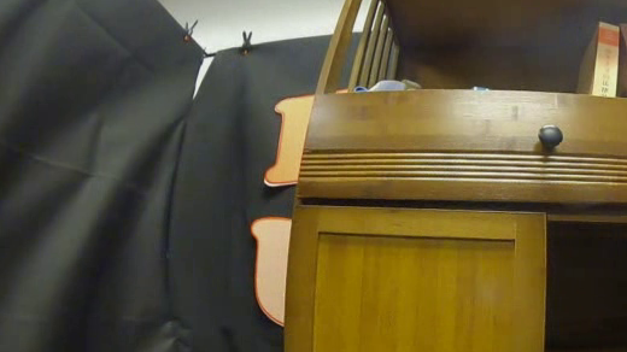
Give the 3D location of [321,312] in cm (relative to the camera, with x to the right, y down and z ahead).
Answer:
(0.1, 16.2, 38.8)

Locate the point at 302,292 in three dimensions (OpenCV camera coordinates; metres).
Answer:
(-0.018, 0.139, 0.402)

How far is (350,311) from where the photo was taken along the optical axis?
1.241 feet

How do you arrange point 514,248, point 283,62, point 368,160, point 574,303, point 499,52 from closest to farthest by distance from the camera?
point 514,248
point 368,160
point 574,303
point 499,52
point 283,62

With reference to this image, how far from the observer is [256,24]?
218.0cm

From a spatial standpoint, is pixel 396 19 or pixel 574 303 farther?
pixel 396 19

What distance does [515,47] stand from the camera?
2.648 feet

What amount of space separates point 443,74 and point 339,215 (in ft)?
2.022

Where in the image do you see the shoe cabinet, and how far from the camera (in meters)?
(523, 258), 0.329 meters

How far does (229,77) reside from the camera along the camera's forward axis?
4.151 ft

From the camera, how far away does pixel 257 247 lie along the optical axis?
98.5 cm

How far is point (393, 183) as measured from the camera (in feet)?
1.325

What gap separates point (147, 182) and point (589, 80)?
1.079 m

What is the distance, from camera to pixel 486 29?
0.786 meters

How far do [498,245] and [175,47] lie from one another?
47.82 inches

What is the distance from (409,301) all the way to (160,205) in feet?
2.822

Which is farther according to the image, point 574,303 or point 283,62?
point 283,62

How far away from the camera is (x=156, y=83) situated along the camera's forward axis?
1.093 meters
